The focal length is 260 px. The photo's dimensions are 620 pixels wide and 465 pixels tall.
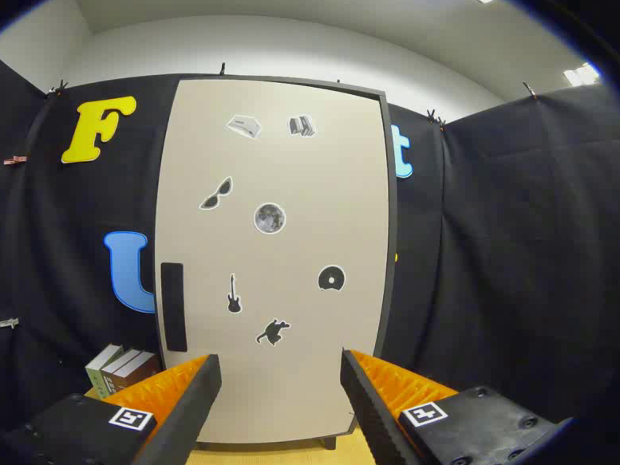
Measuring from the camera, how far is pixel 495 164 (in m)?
0.730

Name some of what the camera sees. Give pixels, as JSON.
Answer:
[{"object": "shut cabinet", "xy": [274, 265]}, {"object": "dark handle", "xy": [173, 306]}]

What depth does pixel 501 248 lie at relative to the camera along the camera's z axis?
0.737m

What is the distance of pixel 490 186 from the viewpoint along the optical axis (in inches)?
30.49

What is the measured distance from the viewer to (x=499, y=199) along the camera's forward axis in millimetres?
741

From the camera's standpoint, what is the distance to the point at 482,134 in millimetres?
753
